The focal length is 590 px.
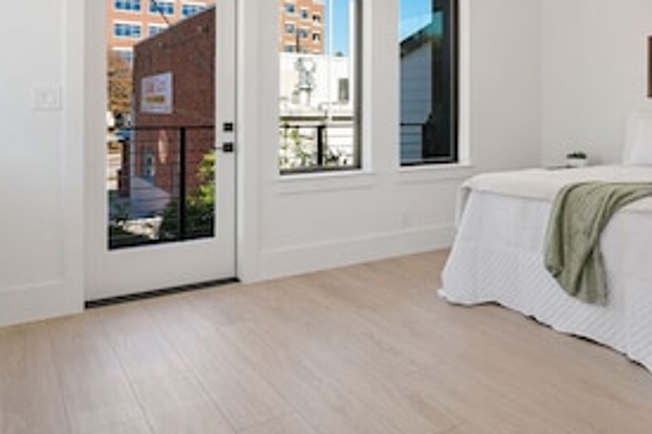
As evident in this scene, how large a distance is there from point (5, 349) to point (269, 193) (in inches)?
61.8

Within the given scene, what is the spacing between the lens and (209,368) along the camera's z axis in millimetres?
2891

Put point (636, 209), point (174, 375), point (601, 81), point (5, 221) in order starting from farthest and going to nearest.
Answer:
point (601, 81)
point (5, 221)
point (174, 375)
point (636, 209)

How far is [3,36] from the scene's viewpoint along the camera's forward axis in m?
3.41

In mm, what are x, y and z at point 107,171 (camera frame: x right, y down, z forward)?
(-1208, -308, 3832)

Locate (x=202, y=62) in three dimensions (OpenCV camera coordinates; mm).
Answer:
(-748, -1015, 3939)

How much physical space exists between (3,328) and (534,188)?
280cm

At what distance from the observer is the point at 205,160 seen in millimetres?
4045

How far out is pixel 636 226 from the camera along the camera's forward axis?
2.42 meters

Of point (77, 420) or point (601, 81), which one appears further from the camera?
point (601, 81)

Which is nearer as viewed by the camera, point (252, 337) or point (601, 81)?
point (252, 337)

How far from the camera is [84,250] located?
3784 mm

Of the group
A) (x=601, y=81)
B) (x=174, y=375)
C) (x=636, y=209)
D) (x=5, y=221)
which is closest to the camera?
(x=636, y=209)

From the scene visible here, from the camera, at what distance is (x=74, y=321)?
3.63 metres

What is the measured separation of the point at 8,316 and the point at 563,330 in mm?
2843

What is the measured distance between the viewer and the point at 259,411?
2.46 m

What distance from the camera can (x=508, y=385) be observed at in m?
2.45

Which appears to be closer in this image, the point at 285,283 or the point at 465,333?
the point at 465,333

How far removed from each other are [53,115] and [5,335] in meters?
1.12

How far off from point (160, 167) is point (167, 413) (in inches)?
72.0

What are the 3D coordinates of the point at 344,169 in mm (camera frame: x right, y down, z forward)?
(182, -380, 4546)

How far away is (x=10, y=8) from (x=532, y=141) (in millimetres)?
3965

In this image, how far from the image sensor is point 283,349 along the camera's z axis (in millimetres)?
3021
